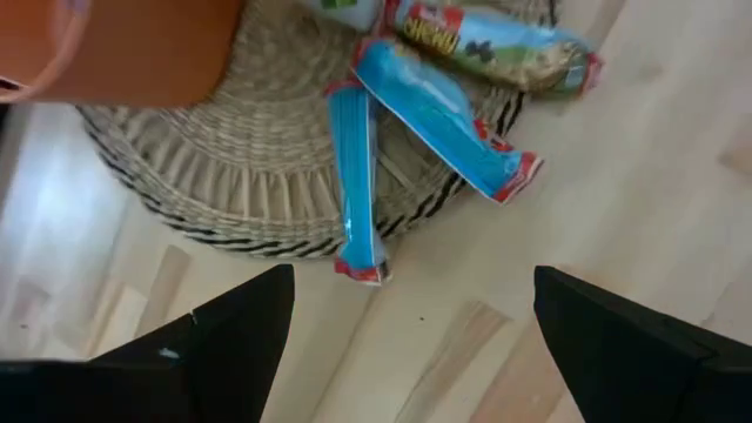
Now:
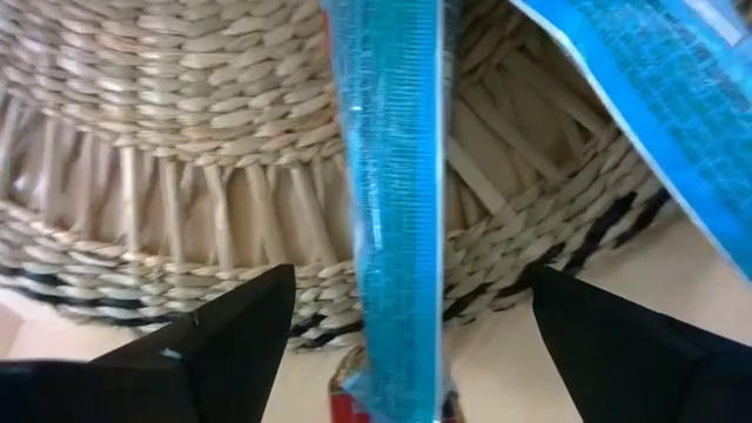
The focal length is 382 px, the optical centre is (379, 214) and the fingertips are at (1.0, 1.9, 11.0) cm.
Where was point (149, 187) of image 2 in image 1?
[255, 186]
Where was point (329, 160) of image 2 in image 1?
[332, 167]
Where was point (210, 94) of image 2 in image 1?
[282, 142]
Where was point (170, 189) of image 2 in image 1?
[264, 186]
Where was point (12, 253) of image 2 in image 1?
[192, 221]
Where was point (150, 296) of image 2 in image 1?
[255, 236]
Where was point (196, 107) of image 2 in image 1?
[276, 148]
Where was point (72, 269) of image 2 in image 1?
[218, 226]
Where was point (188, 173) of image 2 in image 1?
[272, 177]
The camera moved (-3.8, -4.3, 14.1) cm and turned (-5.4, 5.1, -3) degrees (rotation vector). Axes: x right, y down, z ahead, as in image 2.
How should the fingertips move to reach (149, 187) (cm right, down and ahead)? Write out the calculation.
Match in image 1: (255, 186)
Lens distortion: small
Corrected for the turn = (255, 186) rotated by (5.4, -5.1, 3) degrees = (217, 140)
Disparity in x = 217 - 149 = 68 px
Pixels from centre = 217 - 379 = -162 px
Depth = (focal length × move right - pixels from centre × move ahead) / disparity = (382 × (-3.8) - (-162) × 14.1) / 68 = (-1451.6 - (-2284.2)) / 68 = 832.6 / 68 = 12.2 cm
Right of the camera = (x - centre x) × depth / focal length = (149 - 379) × 12.2 / 382 = -7.3 cm
Down from the camera = (y - centre y) × depth / focal length = (187 - 214) × 12.2 / 382 = -0.9 cm
Offset = (right, down, depth) - fingertips = (-7.3, -0.9, 12.2) - (1.0, 1.9, 11.0) = (-8.3, -2.8, 1.2) cm
Between the fingers? no
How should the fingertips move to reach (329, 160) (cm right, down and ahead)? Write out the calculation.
Match in image 1: (332, 167)
Lens distortion: small
Corrected for the turn = (332, 167) rotated by (5.4, -5.1, 3) degrees = (299, 126)
Disparity in y = 126 - 160 = -34 px
Pixels from centre = 126 - 214 = -88 px
Depth = (focal length × move down - pixels from centre × move ahead) / disparity = (382 × (-4.3) - (-88) × 14.1) / (-34) = (-1642.6 - (-1240.8)) / (-34) = -401.8 / (-34) = 11.8 cm
Right of the camera = (x - centre x) × depth / focal length = (329 - 379) × 11.8 / 382 = -1.5 cm
Down from the camera = (y - centre y) × depth / focal length = (160 - 214) × 11.8 / 382 = -1.7 cm
Offset = (right, down, depth) - fingertips = (-1.5, -1.7, 11.8) - (1.0, 1.9, 11.0) = (-2.5, -3.6, 0.8) cm
Between the fingers? no
